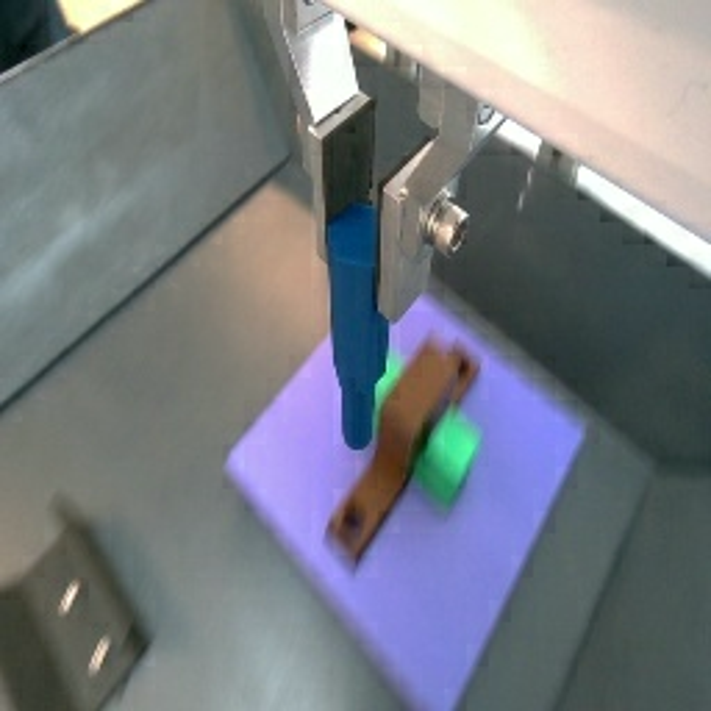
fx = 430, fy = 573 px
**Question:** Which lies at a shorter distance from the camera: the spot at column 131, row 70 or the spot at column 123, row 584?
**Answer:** The spot at column 123, row 584

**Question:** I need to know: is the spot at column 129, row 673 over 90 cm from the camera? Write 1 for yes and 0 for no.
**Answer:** 0

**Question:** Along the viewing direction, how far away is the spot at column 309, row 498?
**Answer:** 36.5 cm

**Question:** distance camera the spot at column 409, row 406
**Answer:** 31.1 cm

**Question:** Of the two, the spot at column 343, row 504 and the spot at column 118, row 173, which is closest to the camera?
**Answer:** The spot at column 343, row 504

